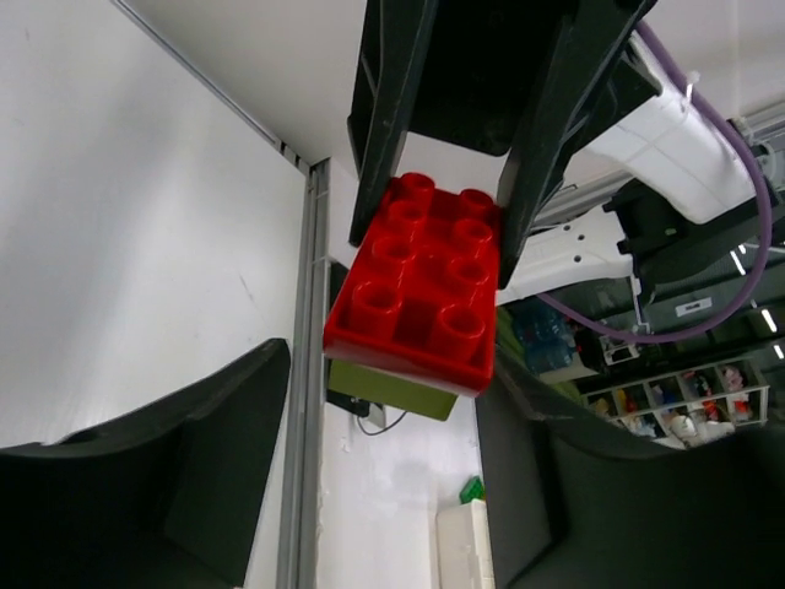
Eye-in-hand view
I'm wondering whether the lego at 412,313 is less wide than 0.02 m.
No.
